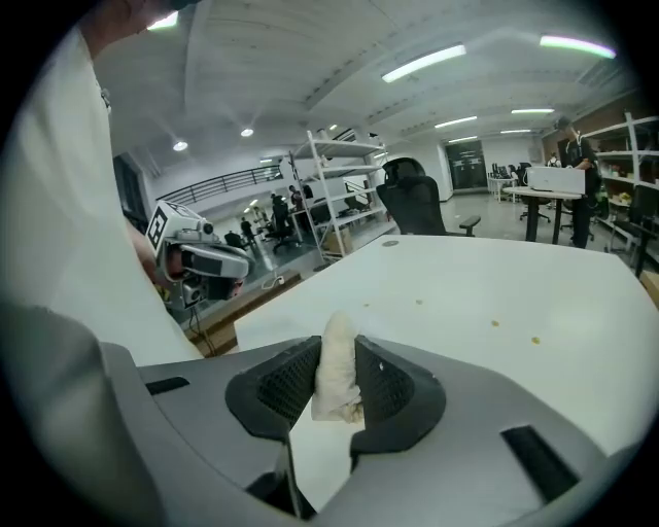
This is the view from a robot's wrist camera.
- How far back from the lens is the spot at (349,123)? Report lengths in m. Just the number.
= 3.07
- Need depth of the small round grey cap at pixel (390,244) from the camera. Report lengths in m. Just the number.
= 0.50
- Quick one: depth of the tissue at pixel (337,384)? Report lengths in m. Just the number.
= 0.08
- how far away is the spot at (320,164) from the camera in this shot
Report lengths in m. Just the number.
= 1.93
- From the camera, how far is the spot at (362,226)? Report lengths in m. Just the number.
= 3.70
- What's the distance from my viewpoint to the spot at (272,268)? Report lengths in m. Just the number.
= 2.53
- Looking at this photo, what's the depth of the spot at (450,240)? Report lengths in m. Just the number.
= 0.39
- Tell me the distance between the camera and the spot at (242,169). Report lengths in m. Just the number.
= 4.20
